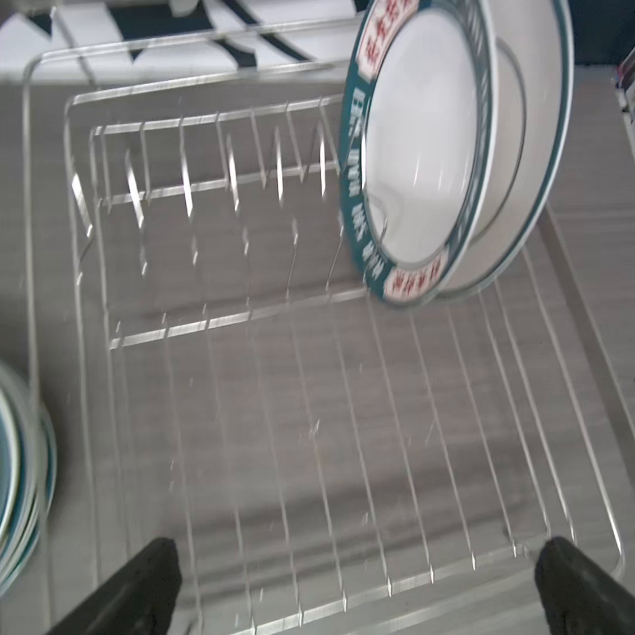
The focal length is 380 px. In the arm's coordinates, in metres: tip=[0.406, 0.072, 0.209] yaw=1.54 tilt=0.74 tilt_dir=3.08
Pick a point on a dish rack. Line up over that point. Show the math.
Dish rack: at (357, 452)
Going straight down, the gripper lands at: (351, 487)
Error right in the picture: about 0.005 m
Error up in the picture: about 0.024 m
Picture right, in the arm's axes = (cos(yaw), sin(yaw)) = (cos(1.54), sin(1.54)) = (0.031, 1.000)
Picture up, in the arm's axes = (-sin(yaw), cos(yaw)) = (-1.000, 0.031)
Move = error right * picture right + error up * picture up = 0.005 * (0.031, 1.000) + 0.024 * (-1.000, 0.031) = (-0.024, 0.006) m
Target = tip + move = (0.406, 0.072) + (-0.024, 0.006) = (0.382, 0.078) m
Length of the move = sqrt((-0.024)^2 + 0.006^2) = 0.025 m
Lined up before moving (within 0.02 m)? 0.025 >= 0.02, so no
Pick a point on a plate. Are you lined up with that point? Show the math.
Plate: at (421, 96)
Going straight down, the gripper lands at: (351, 487)
Error right in the picture: about 0.042 m
Error up in the picture: about 0.221 m
Picture right, in the arm's axes = (cos(yaw), sin(yaw)) = (cos(1.54), sin(1.54)) = (0.031, 1.000)
Picture up, in the arm's axes = (-sin(yaw), cos(yaw)) = (-1.000, 0.031)
Move = error right * picture right + error up * picture up = 0.042 * (0.031, 1.000) + 0.221 * (-1.000, 0.031) = (-0.220, 0.049) m
Target = tip + move = (0.406, 0.072) + (-0.220, 0.049) = (0.186, 0.121) m
Length of the move = sqrt((-0.220)^2 + 0.049^2) = 0.225 m
Lined up (within 0.02 m)? 0.225 >= 0.02, so no
